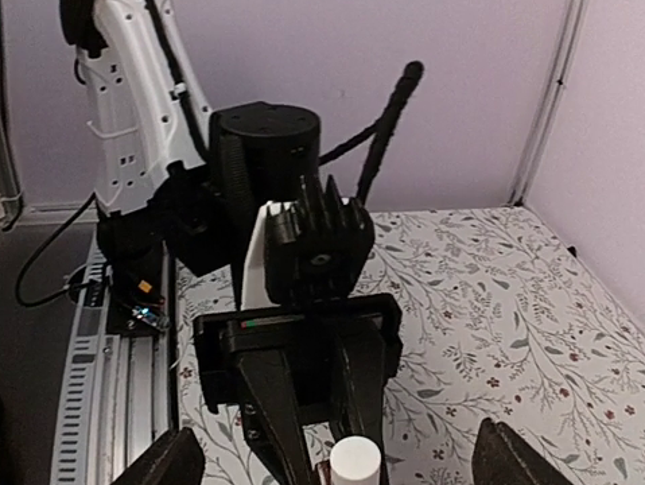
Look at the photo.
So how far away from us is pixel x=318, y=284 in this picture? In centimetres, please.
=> 17.7 cm
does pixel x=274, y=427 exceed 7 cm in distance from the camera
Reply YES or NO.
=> YES
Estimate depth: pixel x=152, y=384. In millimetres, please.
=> 486 mm
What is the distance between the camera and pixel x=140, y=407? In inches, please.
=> 18.0 in
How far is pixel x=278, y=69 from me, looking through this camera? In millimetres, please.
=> 697 mm
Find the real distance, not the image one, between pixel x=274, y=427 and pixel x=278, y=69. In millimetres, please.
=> 632 mm
